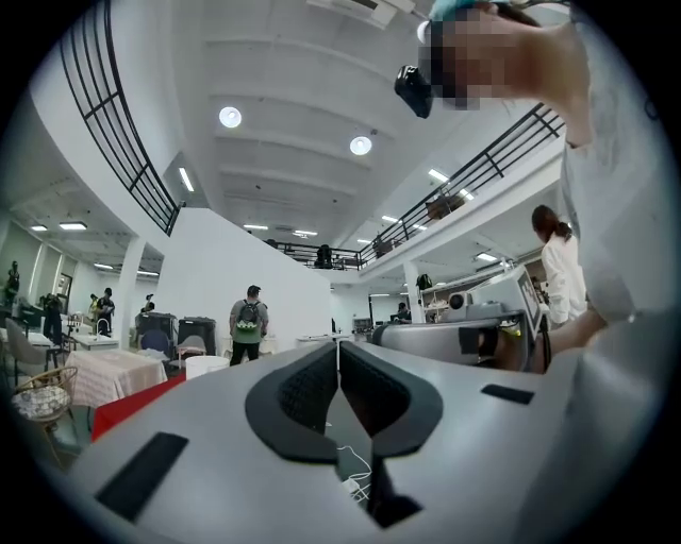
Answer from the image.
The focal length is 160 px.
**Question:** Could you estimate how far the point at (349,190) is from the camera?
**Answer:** 513.5 cm

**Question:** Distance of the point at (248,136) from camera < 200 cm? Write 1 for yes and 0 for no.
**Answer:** 0

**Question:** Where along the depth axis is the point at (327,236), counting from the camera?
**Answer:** 691.5 cm

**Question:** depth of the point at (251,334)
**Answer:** 226.0 cm

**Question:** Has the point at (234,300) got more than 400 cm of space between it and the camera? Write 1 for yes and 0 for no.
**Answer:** 0

